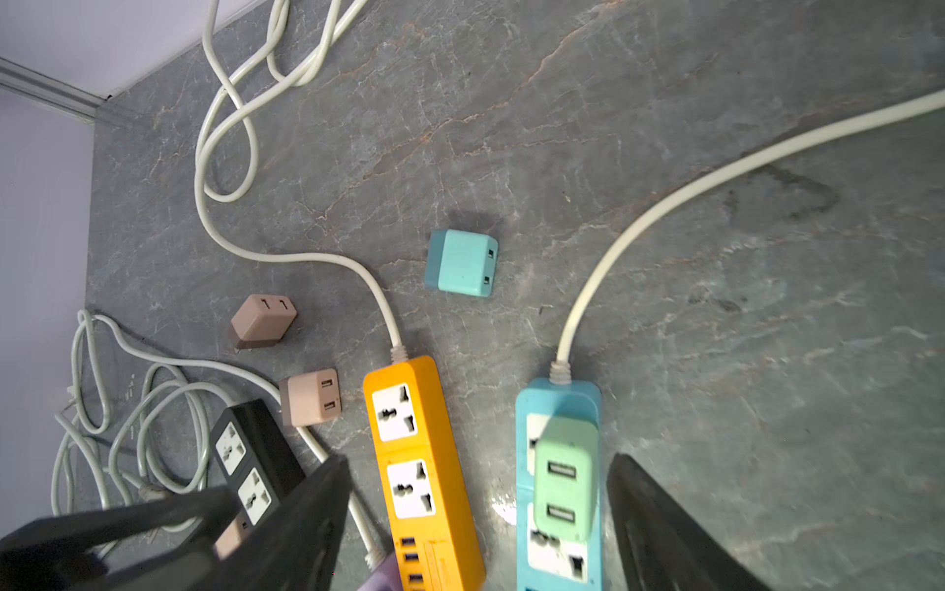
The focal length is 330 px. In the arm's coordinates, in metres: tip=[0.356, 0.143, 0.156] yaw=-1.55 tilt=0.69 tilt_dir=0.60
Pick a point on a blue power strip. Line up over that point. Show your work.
Blue power strip: at (572, 401)
Where the gripper would land: (550, 393)
Gap right in the image ≈ 0.013 m
Gap up in the image ≈ -0.003 m
Image right, in the arm's axes = (cos(yaw), sin(yaw)) = (cos(-1.55), sin(-1.55)) = (0.021, -1.000)
Image up, in the arm's axes = (-sin(yaw), cos(yaw)) = (1.000, 0.021)
Move = gap right * image right + gap up * image up = 0.013 * (0.021, -1.000) + (-0.003) * (1.000, 0.021) = (-0.003, -0.013) m
New position = tip + move = (0.356, 0.143) + (-0.003, -0.013) = (0.353, 0.130) m
Distance to move = sqrt((-0.003)^2 + (-0.013)^2) = 0.013 m
Lined up before moving (within 0.02 m)? 0.013 < 0.02, so yes
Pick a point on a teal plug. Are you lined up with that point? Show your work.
Teal plug: at (569, 442)
Where the gripper would land: (550, 393)
Gap right in the image ≈ 0.017 m
Gap up in the image ≈ -0.011 m
Image right, in the arm's axes = (cos(yaw), sin(yaw)) = (cos(-1.55), sin(-1.55)) = (0.021, -1.000)
Image up, in the arm's axes = (-sin(yaw), cos(yaw)) = (1.000, 0.021)
Move = gap right * image right + gap up * image up = 0.017 * (0.021, -1.000) + (-0.011) * (1.000, 0.021) = (-0.011, -0.017) m
New position = tip + move = (0.356, 0.143) + (-0.011, -0.017) = (0.345, 0.126) m
Distance to move = sqrt((-0.011)^2 + (-0.017)^2) = 0.02025 m
Lined up (within 0.02 m)? 0.02025 >= 0.02, so no
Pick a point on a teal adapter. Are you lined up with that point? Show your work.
Teal adapter: at (464, 253)
Where the gripper would land: (550, 393)
Gap right in the image ≈ -0.058 m
Gap up in the image ≈ 0.084 m
Image right, in the arm's axes = (cos(yaw), sin(yaw)) = (cos(-1.55), sin(-1.55)) = (0.021, -1.000)
Image up, in the arm's axes = (-sin(yaw), cos(yaw)) = (1.000, 0.021)
Move = gap right * image right + gap up * image up = -0.058 * (0.021, -1.000) + 0.084 * (1.000, 0.021) = (0.083, 0.060) m
New position = tip + move = (0.356, 0.143) + (0.083, 0.060) = (0.439, 0.203) m
Distance to move = sqrt(0.083^2 + 0.060^2) = 0.102 m
Lined up (within 0.02 m)? 0.102 >= 0.02, so no
